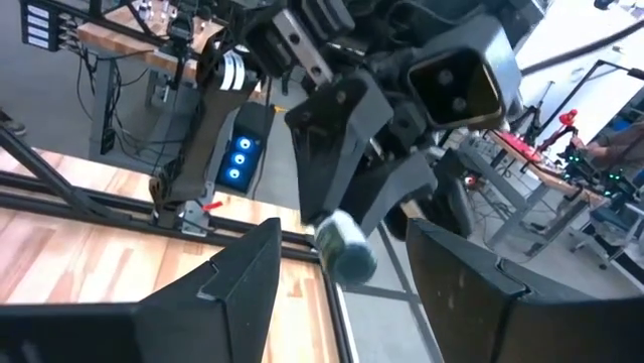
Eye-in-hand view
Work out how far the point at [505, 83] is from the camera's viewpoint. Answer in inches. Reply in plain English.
The depth of the point at [505, 83] is 6.8 inches.
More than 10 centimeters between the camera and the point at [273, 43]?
Yes
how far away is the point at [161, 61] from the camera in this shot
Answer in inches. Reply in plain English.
The point at [161, 61] has a depth from the camera of 56.0 inches.
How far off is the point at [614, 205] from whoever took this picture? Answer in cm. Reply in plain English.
The point at [614, 205] has a depth from the camera of 373.8 centimeters.
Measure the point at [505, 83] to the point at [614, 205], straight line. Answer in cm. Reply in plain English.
The distance separating the point at [505, 83] and the point at [614, 205] is roughly 486.4 centimeters.
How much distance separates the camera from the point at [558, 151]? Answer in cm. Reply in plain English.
Seen from the camera, the point at [558, 151] lies at a depth of 318.8 centimeters.
